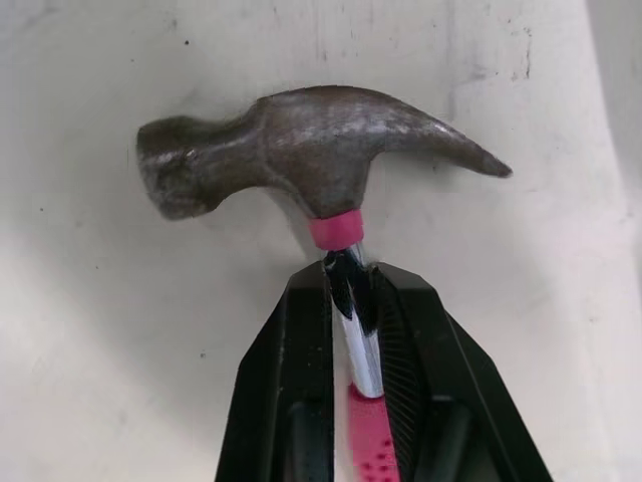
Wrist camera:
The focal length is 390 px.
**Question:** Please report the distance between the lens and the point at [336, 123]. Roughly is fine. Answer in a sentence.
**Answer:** I'd say 73 millimetres.

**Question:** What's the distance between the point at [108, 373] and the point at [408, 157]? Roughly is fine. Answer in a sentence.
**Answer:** That's roughly 98 millimetres.

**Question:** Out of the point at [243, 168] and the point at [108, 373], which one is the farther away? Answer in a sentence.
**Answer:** The point at [108, 373] lies farther out.

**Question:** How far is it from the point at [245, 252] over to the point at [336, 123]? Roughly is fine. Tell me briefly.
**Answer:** Looks like 40 millimetres.

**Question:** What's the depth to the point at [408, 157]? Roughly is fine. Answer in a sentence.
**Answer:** I'd estimate 90 millimetres.

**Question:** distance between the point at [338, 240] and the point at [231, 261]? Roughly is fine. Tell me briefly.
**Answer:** Best guess: 29 millimetres.

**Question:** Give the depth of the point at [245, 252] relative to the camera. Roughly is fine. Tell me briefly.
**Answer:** About 96 millimetres from the camera.

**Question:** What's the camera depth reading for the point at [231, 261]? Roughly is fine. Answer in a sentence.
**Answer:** I'd estimate 96 millimetres.

